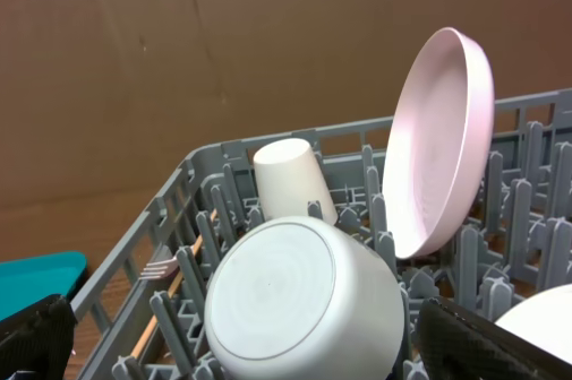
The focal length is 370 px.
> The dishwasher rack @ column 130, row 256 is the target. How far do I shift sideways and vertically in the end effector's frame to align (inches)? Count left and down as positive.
4.0, 4.8
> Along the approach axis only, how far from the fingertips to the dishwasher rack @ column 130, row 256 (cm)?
19.1
